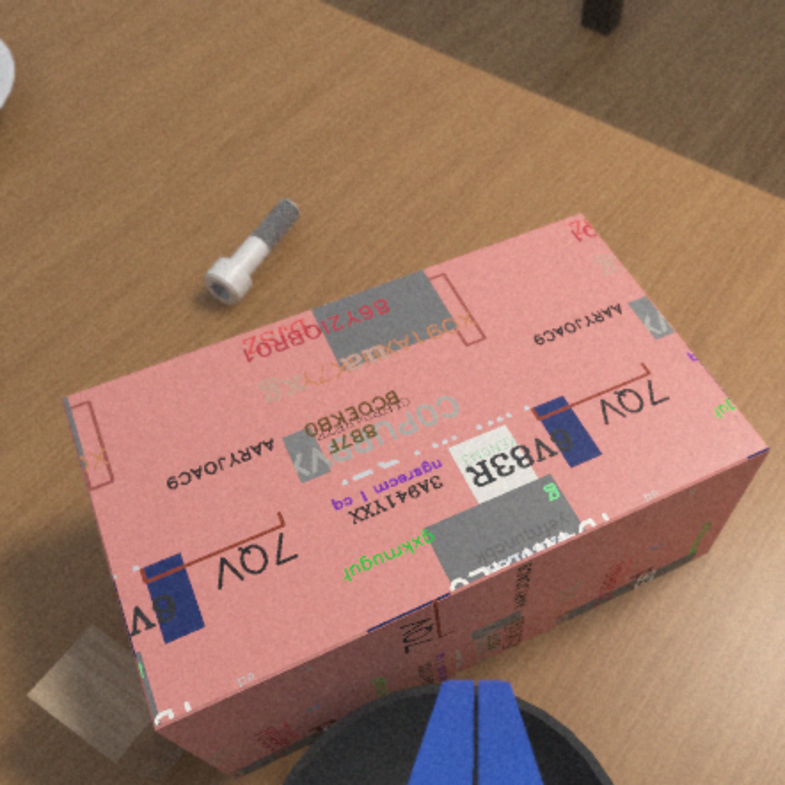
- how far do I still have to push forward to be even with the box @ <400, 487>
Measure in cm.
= 11.2
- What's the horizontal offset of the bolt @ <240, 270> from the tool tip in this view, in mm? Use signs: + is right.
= -110
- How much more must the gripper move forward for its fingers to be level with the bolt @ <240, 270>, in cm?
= 26.7
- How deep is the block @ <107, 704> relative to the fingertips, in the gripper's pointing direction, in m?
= 0.096
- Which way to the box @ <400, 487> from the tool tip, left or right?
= left
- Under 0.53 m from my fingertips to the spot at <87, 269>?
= yes
